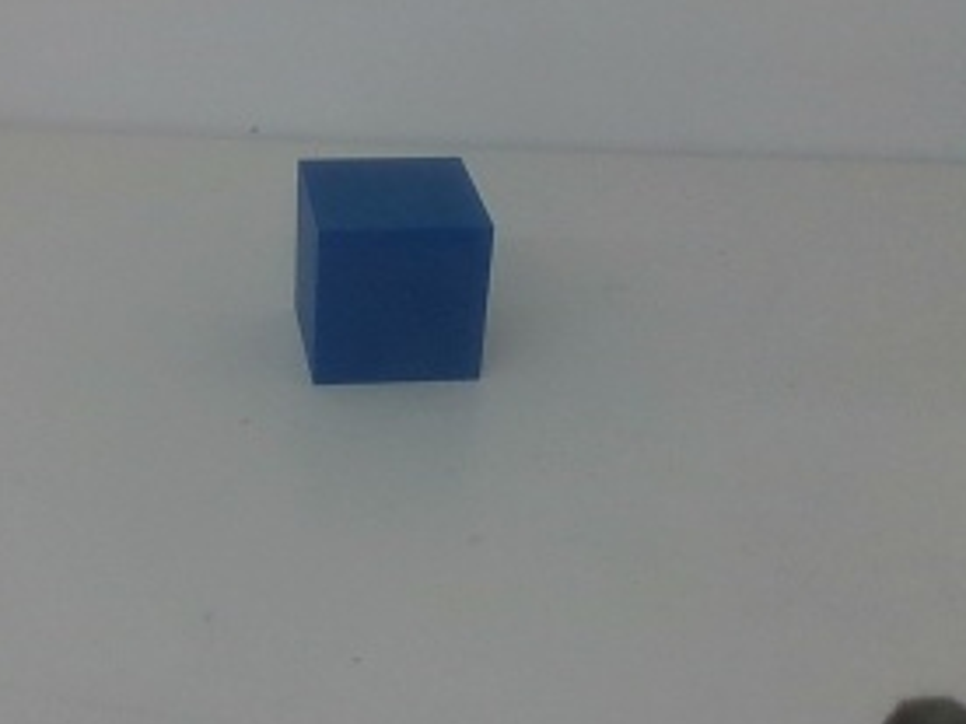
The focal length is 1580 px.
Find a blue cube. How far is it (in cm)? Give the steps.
Position in the image: (393, 222)
Opposite edges: (393, 159), (393, 379)
Size in pixels = 379 − 159 = 220 px
Actual size ≈ 6.7 cm
Depth = focal length × actual size / size in pixels = 1580 × 6.7 / 220 = 48.1 cm
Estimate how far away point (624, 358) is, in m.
0.493
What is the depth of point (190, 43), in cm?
61.2
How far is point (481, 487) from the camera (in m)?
0.432
